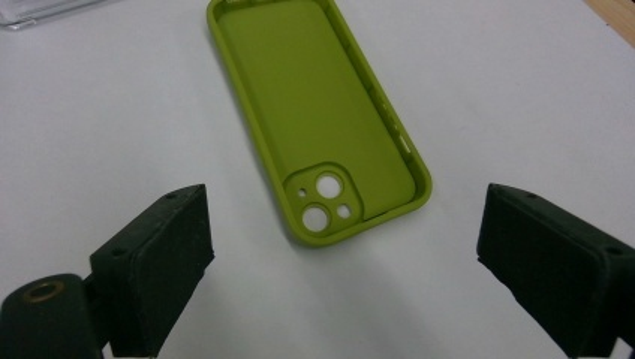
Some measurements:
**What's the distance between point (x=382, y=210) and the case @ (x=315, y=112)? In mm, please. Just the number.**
64

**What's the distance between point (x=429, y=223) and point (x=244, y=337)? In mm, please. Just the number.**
105

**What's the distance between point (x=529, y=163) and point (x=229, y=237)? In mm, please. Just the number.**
178

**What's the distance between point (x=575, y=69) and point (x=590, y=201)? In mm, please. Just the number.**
101

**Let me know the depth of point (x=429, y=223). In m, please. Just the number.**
0.170

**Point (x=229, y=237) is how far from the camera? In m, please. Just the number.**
0.150

